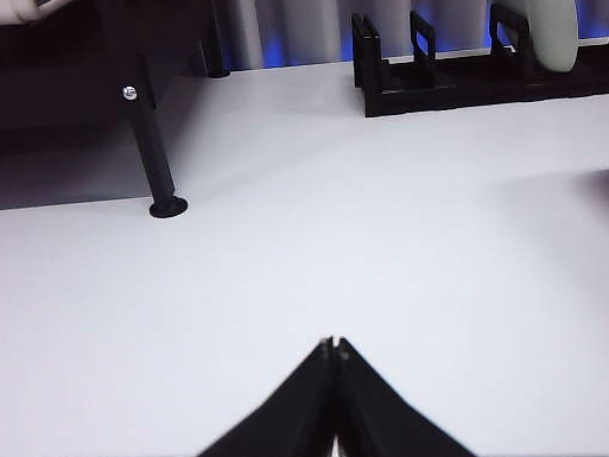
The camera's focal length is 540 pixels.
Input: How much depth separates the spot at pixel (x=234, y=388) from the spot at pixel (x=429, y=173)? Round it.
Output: 7 inches
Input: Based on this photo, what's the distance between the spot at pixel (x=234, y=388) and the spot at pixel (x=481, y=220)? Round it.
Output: 8 inches
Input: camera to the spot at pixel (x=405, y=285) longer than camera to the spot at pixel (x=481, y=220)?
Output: no
